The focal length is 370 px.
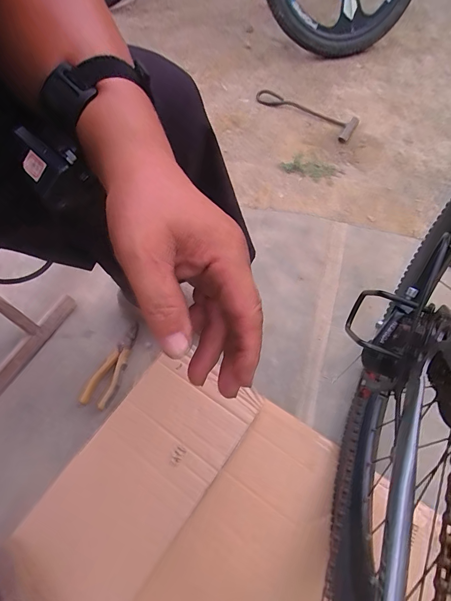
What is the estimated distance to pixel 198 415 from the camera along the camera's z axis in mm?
599

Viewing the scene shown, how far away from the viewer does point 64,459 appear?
0.587 meters

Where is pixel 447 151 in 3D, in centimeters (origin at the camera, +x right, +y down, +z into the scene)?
(58.3, -39.2, 97.4)

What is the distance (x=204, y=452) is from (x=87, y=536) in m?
0.193

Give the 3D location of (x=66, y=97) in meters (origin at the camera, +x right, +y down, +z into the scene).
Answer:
(-0.103, -0.132, 0.241)

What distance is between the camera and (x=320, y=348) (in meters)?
0.689

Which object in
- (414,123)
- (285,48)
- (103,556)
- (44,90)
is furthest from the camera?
(285,48)

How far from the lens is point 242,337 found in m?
0.217

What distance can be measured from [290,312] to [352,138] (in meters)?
0.573

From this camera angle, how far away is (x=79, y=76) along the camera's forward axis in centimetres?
24.1

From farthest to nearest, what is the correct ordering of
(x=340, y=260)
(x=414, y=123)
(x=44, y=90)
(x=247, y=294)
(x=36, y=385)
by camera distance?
(x=414, y=123), (x=340, y=260), (x=36, y=385), (x=44, y=90), (x=247, y=294)

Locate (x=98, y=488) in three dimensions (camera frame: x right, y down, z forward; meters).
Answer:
(-0.191, 0.282, 0.557)

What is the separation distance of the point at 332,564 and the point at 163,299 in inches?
18.76

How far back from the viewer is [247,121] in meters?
1.043

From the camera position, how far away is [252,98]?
43.35 inches

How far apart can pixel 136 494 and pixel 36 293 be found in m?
0.434

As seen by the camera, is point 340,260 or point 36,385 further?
point 340,260

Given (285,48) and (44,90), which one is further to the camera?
(285,48)

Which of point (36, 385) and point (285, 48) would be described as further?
point (285, 48)

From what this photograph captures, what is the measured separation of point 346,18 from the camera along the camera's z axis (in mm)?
1322

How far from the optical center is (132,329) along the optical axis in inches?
28.06

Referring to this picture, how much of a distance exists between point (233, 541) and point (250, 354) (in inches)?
16.78
